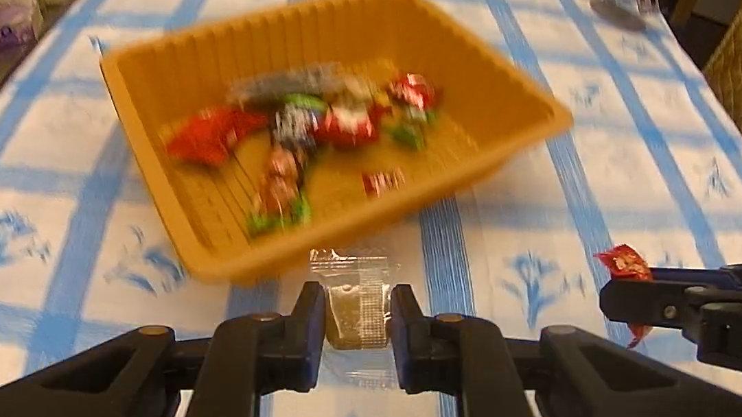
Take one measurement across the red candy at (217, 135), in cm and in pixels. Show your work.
Actual size ≈ 3.6 cm
Opposite edges: (198, 113), (231, 151)
Size in the image = √((231 − 198)² + (151 − 113)²) = 50 px
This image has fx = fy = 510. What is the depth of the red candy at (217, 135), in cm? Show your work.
Depth = focal length × actual size ÷ size in the image = 510 × 3.6 ÷ 50 = 36.7 cm
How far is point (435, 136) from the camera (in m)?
0.400
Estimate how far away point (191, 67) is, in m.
0.365
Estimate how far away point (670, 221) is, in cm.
36.8
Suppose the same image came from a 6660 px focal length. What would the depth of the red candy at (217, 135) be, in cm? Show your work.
Depth = focal length × actual size ÷ size in the image = 6660 × 3.6 ÷ 50 = 479.5 cm
